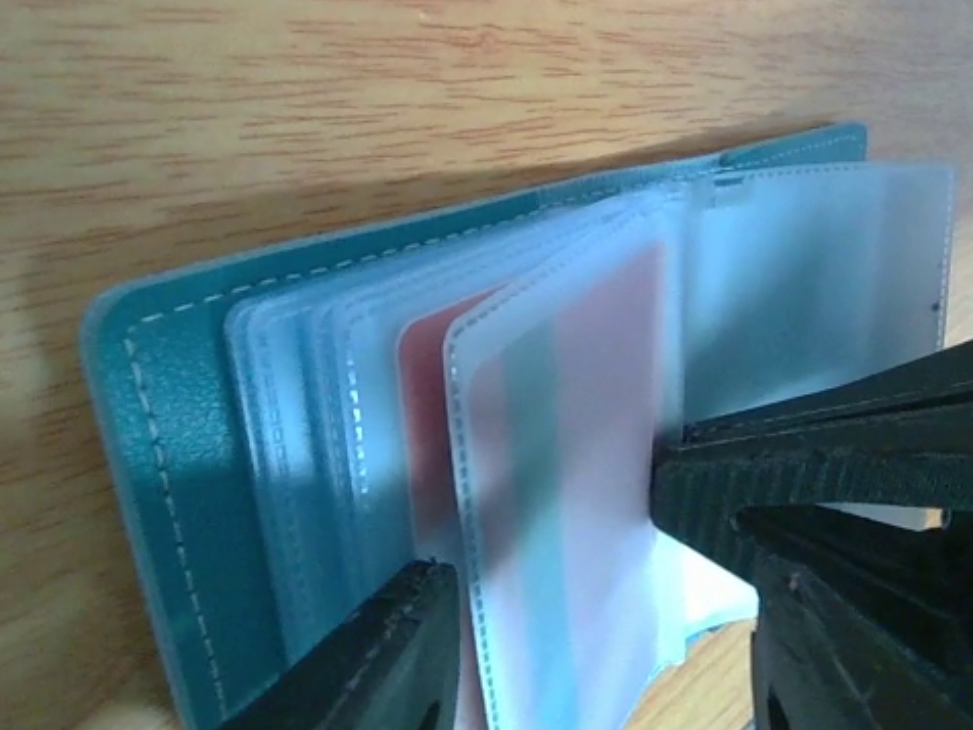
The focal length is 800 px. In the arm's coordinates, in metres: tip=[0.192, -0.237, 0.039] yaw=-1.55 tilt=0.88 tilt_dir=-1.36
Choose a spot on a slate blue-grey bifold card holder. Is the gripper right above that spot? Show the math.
Slate blue-grey bifold card holder: pixel (808, 248)
Where the gripper would land: (515, 556)
Gap right in the picture ≈ 0.077 m
Gap up in the picture ≈ 0.029 m
Picture right, in the arm's axes = (cos(yaw), sin(yaw)) = (cos(-1.55), sin(-1.55)) = (0.021, -1.000)
Picture up, in the arm's axes = (-sin(yaw), cos(yaw)) = (1.000, 0.021)
Move = gap right * picture right + gap up * picture up = 0.077 * (0.021, -1.000) + 0.029 * (1.000, 0.021) = (0.031, -0.076) m
Target = tip + move = (0.192, -0.237) + (0.031, -0.076) = (0.223, -0.313) m
Length of the move = sqrt(0.031^2 + (-0.076)^2) = 0.082 m
Lined up (within 0.02 m)? 0.082 >= 0.02, so no
